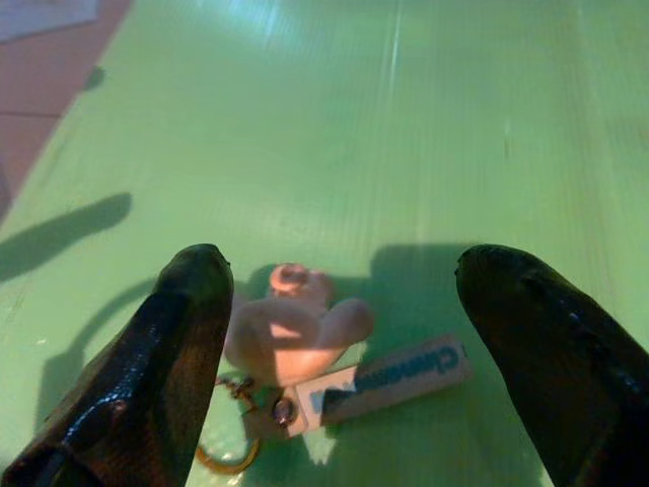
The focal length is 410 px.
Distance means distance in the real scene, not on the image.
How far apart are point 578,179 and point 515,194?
0.025 m

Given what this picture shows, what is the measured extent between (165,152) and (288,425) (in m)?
0.119

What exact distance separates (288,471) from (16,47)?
0.799 ft

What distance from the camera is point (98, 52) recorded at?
20.4cm

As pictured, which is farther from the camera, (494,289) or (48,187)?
(48,187)

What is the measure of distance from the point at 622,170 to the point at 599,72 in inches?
1.99

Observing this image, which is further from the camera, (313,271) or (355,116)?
(355,116)

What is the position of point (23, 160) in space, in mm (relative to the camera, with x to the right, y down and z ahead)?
(-131, -35, 174)

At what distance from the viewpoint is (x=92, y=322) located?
13.8cm

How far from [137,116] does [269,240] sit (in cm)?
9.1

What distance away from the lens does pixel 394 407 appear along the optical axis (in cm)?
11.9

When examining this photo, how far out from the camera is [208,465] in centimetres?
11.4

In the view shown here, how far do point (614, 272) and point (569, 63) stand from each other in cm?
9.7

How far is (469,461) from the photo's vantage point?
0.111 m

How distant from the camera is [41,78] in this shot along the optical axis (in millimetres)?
198

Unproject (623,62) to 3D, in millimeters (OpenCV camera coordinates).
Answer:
(125, -77, 176)

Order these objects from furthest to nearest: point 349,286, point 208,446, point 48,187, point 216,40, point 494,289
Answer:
point 216,40 → point 48,187 → point 349,286 → point 208,446 → point 494,289

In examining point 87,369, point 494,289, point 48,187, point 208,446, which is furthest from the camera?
point 48,187

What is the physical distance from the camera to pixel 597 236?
0.464 feet

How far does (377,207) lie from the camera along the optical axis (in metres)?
0.152

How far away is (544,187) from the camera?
0.151 m

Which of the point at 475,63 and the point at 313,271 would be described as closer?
the point at 313,271

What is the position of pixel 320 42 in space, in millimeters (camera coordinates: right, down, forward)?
(-4, -95, 195)
